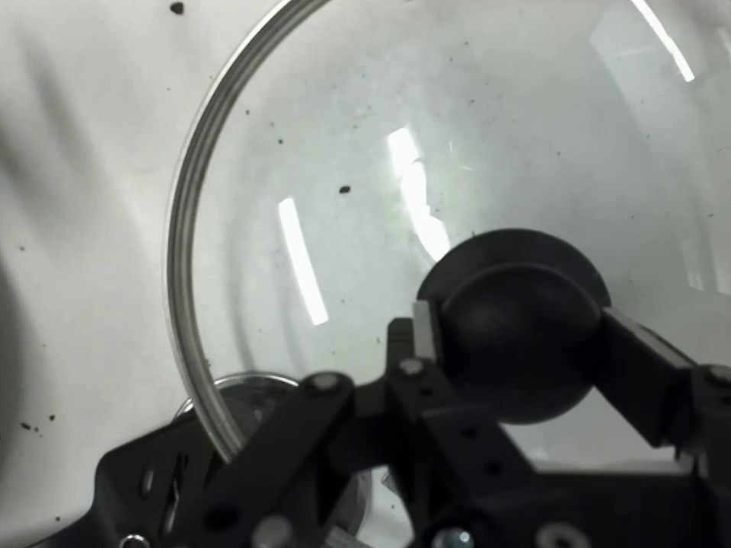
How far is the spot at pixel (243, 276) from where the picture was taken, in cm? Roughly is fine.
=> 25 cm
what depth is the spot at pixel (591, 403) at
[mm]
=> 228 mm
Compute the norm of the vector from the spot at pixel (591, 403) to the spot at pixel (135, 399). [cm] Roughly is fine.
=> 21 cm
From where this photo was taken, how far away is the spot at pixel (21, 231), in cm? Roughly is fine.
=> 28 cm
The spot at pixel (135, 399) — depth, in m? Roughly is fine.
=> 0.28 m
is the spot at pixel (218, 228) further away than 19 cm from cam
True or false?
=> true
